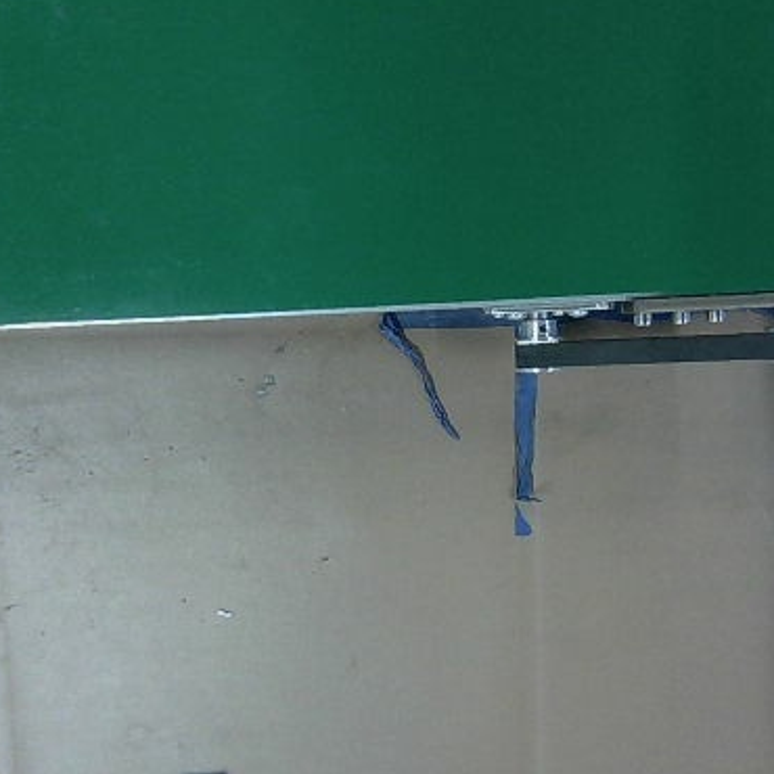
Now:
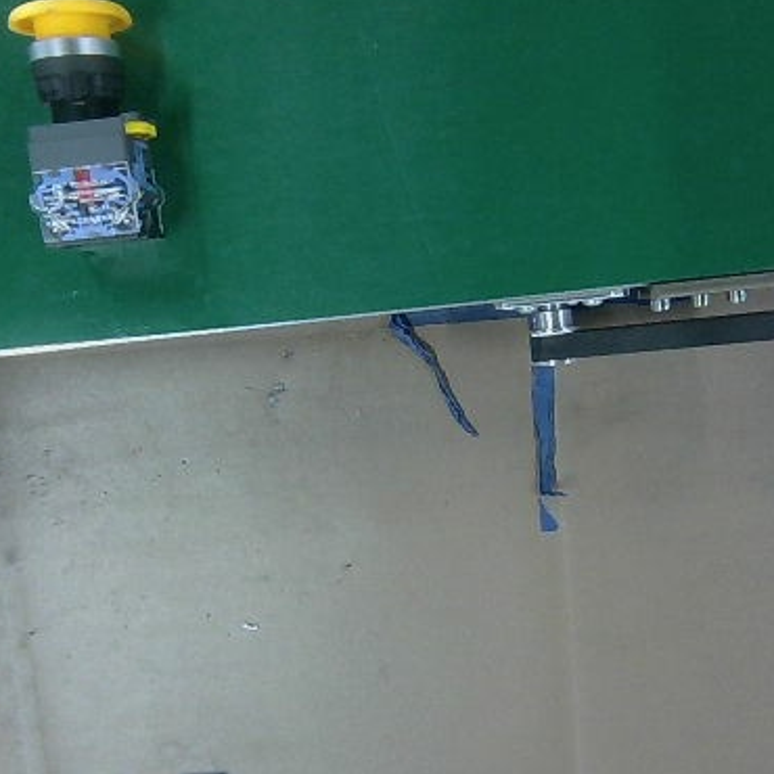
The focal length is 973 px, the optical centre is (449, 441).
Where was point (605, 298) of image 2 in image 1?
[591, 309]
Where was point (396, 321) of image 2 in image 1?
[387, 321]
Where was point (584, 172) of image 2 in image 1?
[577, 188]
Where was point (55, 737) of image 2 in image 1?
[24, 713]
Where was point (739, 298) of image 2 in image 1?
[718, 318]
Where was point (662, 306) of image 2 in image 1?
[644, 321]
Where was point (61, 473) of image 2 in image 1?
[49, 451]
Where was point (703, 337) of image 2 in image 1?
[683, 354]
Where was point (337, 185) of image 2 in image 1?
[340, 184]
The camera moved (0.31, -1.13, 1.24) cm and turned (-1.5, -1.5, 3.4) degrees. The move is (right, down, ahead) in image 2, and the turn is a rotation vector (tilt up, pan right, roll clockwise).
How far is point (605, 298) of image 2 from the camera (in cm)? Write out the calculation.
In image 1: (591, 309)
Lens distortion: small
With the camera's turn undone = (591, 309) rotated by (1.5, 1.5, -3.4) degrees = (609, 273)
Parallax in y = 273 − 298 = -25 px
Pixels from centre = 273 − 441 = -168 px
Depth = (focal length × move down − pixels from centre × move ahead) ÷ parallax = (973 × (-1.13) − (-168) × 1.24) ÷ (-25) = (-1099.49 − (-208.32)) ÷ (-25) = -891.17 ÷ (-25) = 35.6 cm
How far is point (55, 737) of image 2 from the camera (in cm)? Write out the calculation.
In image 1: (24, 713)
Lens distortion: small
With the camera's turn undone = (24, 713) rotated by (1.5, 1.5, -3.4) degrees = (73, 706)
Parallax in y = 706 − 737 = -31 px
Pixels from centre = 706 − 441 = 265 px
Depth = (focal length × move down − pixels from centre × move ahead) ÷ parallax = (973 × (-1.13) − 265 × 1.24) ÷ (-31) = (-1099.49 − 328.6) ÷ (-31) = -1428.09 ÷ (-31) = 46.1 cm
